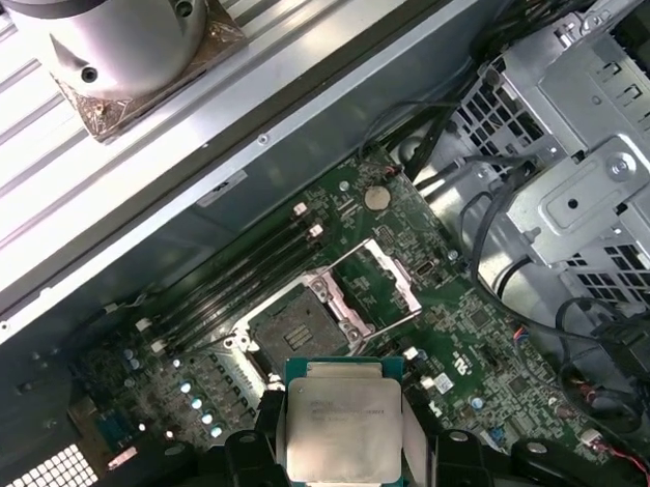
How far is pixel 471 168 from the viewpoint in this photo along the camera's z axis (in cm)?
34.4

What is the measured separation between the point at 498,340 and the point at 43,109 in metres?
0.436

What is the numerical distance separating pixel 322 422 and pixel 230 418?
0.188 meters

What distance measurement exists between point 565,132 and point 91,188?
36.5 centimetres

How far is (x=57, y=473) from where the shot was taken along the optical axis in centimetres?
25.1

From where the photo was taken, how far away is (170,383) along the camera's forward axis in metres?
0.316

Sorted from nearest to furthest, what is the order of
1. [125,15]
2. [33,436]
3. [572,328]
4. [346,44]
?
[346,44] < [33,436] < [125,15] < [572,328]

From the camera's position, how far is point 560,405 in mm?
313

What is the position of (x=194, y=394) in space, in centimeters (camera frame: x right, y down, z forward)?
(-10.1, 11.7, 31.5)

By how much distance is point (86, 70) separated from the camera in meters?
0.328

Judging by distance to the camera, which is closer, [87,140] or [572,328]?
[572,328]

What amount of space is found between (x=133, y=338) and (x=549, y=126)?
1.082 ft

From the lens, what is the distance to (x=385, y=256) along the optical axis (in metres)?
0.320

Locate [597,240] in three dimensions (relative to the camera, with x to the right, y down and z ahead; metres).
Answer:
(0.184, -0.002, 0.276)

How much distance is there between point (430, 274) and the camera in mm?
322

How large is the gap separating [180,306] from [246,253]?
6.6 cm

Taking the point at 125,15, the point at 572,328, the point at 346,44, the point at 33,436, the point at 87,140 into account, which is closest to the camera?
the point at 346,44

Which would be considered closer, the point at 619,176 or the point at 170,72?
the point at 619,176

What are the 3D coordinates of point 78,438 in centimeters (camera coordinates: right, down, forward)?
(-17.3, 13.7, 28.1)

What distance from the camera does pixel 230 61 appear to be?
14.29 inches

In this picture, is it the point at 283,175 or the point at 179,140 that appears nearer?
the point at 283,175

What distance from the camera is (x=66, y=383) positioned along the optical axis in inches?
10.58

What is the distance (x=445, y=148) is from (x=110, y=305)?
0.287 meters
